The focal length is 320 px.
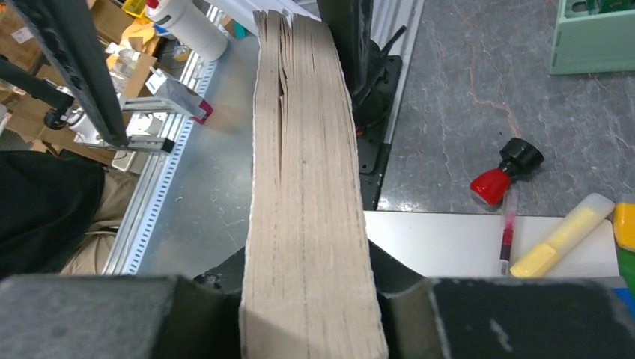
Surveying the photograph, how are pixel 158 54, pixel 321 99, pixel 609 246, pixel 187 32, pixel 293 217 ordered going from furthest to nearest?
pixel 158 54 → pixel 187 32 → pixel 609 246 → pixel 321 99 → pixel 293 217

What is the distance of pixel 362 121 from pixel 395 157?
0.071 m

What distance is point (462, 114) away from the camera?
0.435 metres

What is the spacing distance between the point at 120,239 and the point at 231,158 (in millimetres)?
341

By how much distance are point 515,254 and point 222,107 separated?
1.945ft

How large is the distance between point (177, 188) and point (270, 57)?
0.644 m

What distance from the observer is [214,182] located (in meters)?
0.630

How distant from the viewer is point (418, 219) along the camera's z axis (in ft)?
1.359

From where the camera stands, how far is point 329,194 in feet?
0.223

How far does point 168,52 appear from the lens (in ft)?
8.207

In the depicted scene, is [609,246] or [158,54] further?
[158,54]

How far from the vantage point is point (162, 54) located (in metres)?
2.539

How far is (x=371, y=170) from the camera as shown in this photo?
465 millimetres

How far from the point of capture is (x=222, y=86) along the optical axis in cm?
71.9

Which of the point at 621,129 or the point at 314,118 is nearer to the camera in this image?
the point at 314,118

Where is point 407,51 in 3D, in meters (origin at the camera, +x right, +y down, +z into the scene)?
(0.146, -0.205, 0.511)

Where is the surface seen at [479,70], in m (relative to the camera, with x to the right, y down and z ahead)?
(0.226, -0.152, 0.444)

